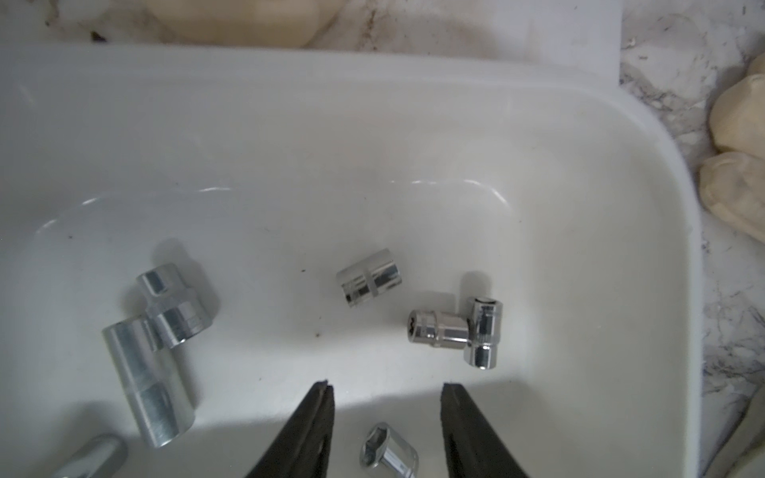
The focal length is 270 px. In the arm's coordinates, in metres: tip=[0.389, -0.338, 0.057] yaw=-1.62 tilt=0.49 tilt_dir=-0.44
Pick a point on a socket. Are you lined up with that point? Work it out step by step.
Socket: pixel (389, 455)
Spot straight below the gripper: (371, 352)
Gap right in the image ≈ 0.008 m
Gap up in the image ≈ -0.048 m
Image right, in the arm's axes = (cos(yaw), sin(yaw)) = (cos(-1.62), sin(-1.62)) = (-0.049, -0.999)
Image up, in the arm's axes = (-sin(yaw), cos(yaw)) = (0.999, -0.049)
Move = gap right × image right + gap up × image up = 0.008 × (-0.049, -0.999) + (-0.048) × (0.999, -0.049) = (-0.048, -0.006) m
New position = tip + move = (0.389, -0.338) + (-0.048, -0.006) = (0.341, -0.344) m
Length of the move = √((-0.048)² + (-0.006)²) = 0.048 m
Lined up (within 0.02 m)? 0.048 ≥ 0.02, so no
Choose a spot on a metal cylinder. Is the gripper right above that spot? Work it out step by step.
Metal cylinder: pixel (89, 455)
Spot straight below the gripper: (371, 352)
Gap right in the image ≈ -0.121 m
Gap up in the image ≈ -0.035 m
Image right, in the arm's axes = (cos(yaw), sin(yaw)) = (cos(-1.62), sin(-1.62)) = (-0.049, -0.999)
Image up, in the arm's axes = (-sin(yaw), cos(yaw)) = (0.999, -0.049)
Move = gap right × image right + gap up × image up = -0.121 × (-0.049, -0.999) + (-0.035) × (0.999, -0.049) = (-0.029, 0.123) m
New position = tip + move = (0.389, -0.338) + (-0.029, 0.123) = (0.360, -0.215) m
Length of the move = √((-0.029)² + 0.123²) = 0.126 m
Lined up (within 0.02 m)? 0.126 ≥ 0.02, so no
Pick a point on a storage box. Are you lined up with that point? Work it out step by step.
Storage box: pixel (538, 144)
Spot straight below the gripper: (371, 352)
Gap right in the image ≈ 0.050 m
Gap up in the image ≈ 0.082 m
Image right, in the arm's axes = (cos(yaw), sin(yaw)) = (cos(-1.62), sin(-1.62)) = (-0.049, -0.999)
Image up, in the arm's axes = (-sin(yaw), cos(yaw)) = (0.999, -0.049)
Move = gap right × image right + gap up × image up = 0.050 × (-0.049, -0.999) + 0.082 × (0.999, -0.049) = (0.079, -0.054) m
New position = tip + move = (0.389, -0.338) + (0.079, -0.054) = (0.468, -0.392) m
Length of the move = √(0.079² + (-0.054)²) = 0.096 m
Lined up (within 0.02 m)? 0.096 ≥ 0.02, so no
